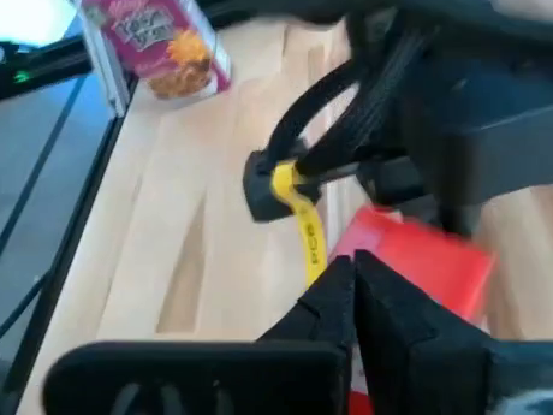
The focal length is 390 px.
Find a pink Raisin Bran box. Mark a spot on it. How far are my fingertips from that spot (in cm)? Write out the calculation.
Where the fingertips would meet: at (353, 266), depth ~ 10.9 cm
Pink Raisin Bran box: at (146, 13), depth ~ 32.8 cm
Ahead = object depth - fingertip depth = 32.8 - 10.9 = 21.9 cm
Right of the fingertips ~ -15.4 cm
Down from the fingertips ~ -17.6 cm
Distance = sqrt(ahead**2 + right**2 + down**2) = sqrt(21.9**2 + (-15.4)**2 + (-17.6)**2) = 32.0 cm
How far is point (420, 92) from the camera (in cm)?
12.3
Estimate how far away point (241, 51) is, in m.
0.432
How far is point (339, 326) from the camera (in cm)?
6.5
